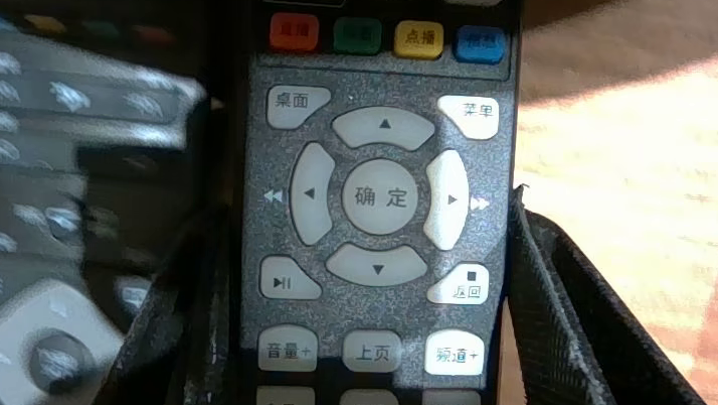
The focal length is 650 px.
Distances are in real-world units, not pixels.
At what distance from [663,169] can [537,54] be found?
0.118 ft

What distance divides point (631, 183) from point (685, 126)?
0.052 ft

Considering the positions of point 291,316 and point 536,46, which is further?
point 536,46

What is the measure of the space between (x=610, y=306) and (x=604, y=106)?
74 mm

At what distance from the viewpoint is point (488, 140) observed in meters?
0.091

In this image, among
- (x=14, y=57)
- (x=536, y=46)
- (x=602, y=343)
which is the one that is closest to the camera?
(x=602, y=343)

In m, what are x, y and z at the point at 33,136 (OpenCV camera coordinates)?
(-0.060, -0.012, 0.114)

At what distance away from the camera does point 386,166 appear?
3.51 inches

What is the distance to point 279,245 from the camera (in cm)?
8.7

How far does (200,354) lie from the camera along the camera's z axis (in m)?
0.072

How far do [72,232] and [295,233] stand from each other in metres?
0.052

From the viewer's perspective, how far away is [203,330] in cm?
7.6

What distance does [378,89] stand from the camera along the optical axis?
89 millimetres

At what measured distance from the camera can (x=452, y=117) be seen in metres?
0.091

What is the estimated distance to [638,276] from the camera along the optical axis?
0.145 m

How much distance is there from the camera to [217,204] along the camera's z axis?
0.121 meters

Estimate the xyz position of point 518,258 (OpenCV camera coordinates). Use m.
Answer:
(0.022, 0.008, 0.091)

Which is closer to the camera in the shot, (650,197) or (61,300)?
(61,300)

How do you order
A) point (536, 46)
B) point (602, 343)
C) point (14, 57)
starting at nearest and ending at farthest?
1. point (602, 343)
2. point (14, 57)
3. point (536, 46)

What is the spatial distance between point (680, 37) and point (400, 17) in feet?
0.261

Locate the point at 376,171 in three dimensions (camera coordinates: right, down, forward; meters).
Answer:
(0.002, -0.004, 0.089)

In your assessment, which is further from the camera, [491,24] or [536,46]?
[536,46]
